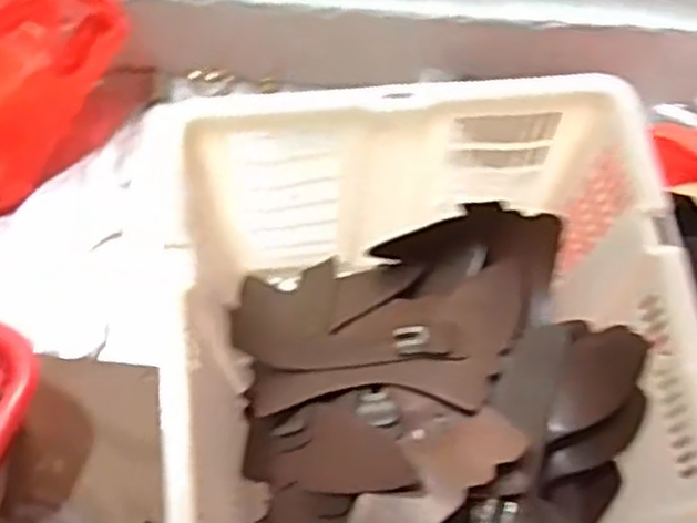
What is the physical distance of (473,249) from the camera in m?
0.630

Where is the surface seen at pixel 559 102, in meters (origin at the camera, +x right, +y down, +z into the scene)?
(0.131, -0.096, 0.530)

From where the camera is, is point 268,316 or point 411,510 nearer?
point 411,510

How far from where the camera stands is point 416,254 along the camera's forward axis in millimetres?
642

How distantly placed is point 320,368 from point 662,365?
0.719ft

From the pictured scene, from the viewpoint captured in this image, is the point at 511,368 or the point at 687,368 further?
the point at 511,368

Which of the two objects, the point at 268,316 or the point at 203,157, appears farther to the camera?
the point at 268,316

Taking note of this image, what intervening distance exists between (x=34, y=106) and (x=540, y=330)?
556 mm

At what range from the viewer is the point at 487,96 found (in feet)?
1.714

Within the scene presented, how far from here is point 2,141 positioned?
830mm

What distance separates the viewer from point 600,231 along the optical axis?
0.552 m

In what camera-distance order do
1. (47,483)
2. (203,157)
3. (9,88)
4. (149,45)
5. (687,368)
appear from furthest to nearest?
(149,45)
(9,88)
(47,483)
(203,157)
(687,368)

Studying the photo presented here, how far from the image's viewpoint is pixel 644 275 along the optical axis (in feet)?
1.628

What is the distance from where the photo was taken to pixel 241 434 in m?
0.571

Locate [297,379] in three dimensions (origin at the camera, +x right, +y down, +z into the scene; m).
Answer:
(-0.035, 0.082, 0.560)

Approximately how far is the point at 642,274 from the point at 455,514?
18.2 cm

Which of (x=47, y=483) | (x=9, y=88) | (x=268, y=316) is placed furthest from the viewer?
(x=9, y=88)

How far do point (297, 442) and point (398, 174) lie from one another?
198 mm

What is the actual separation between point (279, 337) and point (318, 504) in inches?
5.42

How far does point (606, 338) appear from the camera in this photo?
520 mm

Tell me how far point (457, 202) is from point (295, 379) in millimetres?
178

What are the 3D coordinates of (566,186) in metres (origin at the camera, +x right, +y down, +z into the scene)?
(0.153, -0.050, 0.591)

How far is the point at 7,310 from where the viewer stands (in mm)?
813
